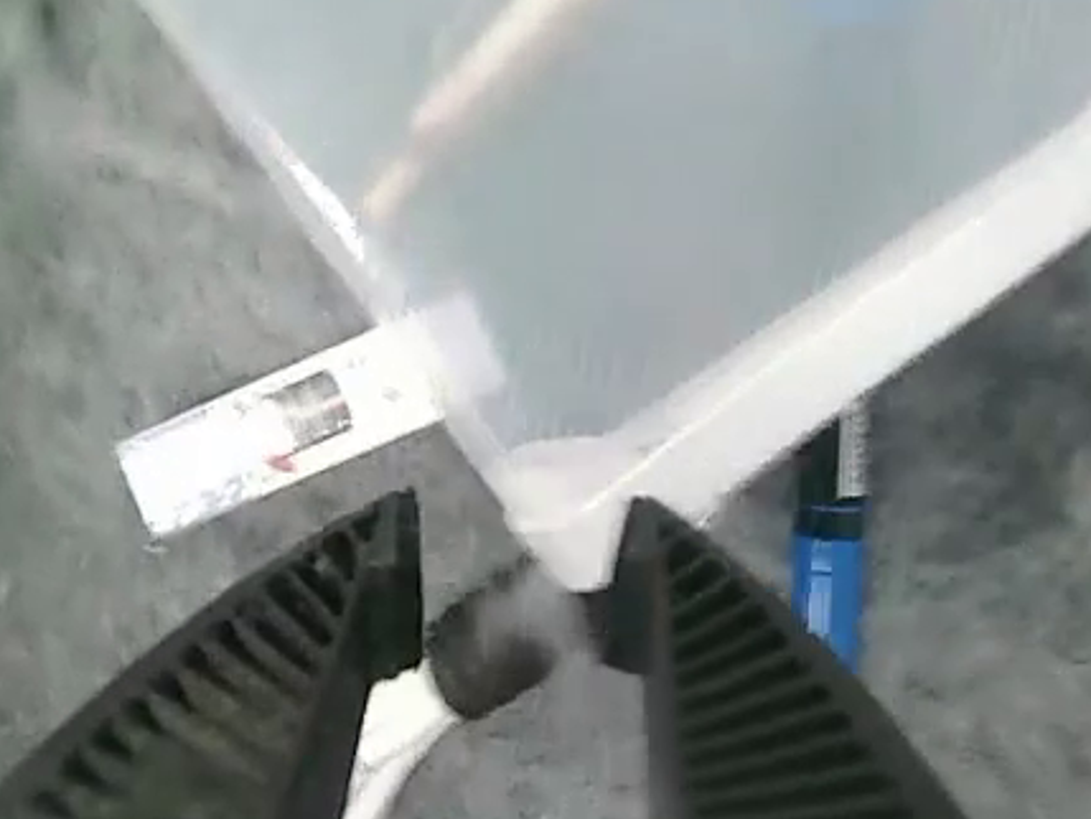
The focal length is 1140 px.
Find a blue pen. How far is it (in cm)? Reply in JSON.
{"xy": [830, 563], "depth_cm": 17.6}
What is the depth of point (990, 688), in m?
0.177
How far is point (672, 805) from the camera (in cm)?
8.9
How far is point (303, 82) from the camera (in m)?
0.189
